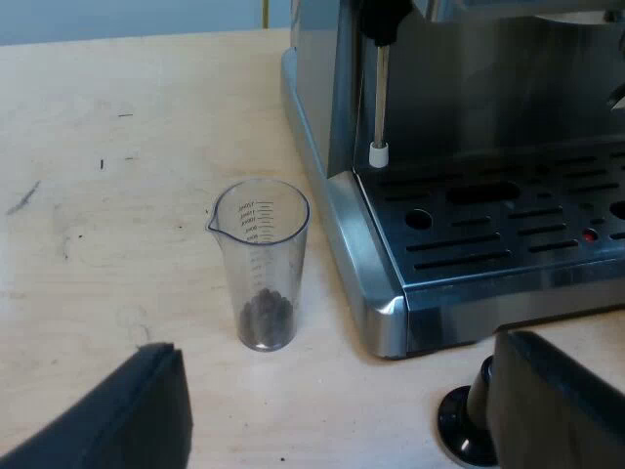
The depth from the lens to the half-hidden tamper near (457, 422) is 354 mm.
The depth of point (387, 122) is 405 mm.
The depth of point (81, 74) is 598 mm.
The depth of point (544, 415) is 94 mm.
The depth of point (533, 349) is 105 mm.
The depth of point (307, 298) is 428 mm.
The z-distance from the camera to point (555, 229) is 406 mm.
